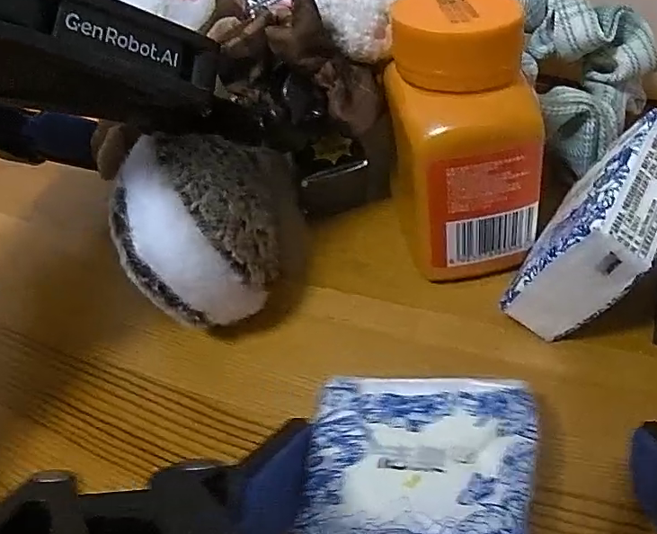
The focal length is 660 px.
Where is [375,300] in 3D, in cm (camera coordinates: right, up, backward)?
(1.4, -1.0, -20.4)

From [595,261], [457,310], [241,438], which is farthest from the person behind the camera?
[457,310]

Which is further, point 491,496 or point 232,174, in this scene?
point 232,174

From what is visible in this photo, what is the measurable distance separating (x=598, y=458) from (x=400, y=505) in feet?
0.205

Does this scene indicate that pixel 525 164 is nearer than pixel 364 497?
No

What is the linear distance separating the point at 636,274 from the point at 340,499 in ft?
0.285

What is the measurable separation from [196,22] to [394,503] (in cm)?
20.4

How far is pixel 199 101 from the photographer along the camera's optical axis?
16.6cm

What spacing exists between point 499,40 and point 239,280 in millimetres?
93

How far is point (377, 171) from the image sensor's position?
0.714ft

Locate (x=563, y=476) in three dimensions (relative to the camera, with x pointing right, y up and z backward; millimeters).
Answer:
(56, -51, -151)

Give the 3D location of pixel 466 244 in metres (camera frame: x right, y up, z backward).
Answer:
(0.040, 0.006, -0.192)

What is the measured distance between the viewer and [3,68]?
138 millimetres

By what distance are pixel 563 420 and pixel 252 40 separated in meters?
0.134

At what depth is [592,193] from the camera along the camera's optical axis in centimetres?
16.4

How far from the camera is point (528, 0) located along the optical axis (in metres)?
0.229

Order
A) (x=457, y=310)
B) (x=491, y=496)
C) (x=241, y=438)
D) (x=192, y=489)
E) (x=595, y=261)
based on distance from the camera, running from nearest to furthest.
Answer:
(x=192, y=489)
(x=491, y=496)
(x=595, y=261)
(x=241, y=438)
(x=457, y=310)

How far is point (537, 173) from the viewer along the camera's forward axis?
0.181 m

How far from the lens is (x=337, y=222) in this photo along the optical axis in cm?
23.4

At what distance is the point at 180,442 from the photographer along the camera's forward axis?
17.6 centimetres

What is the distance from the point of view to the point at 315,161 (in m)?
0.211

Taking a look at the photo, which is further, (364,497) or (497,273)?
(497,273)

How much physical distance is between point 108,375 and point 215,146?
0.076 meters
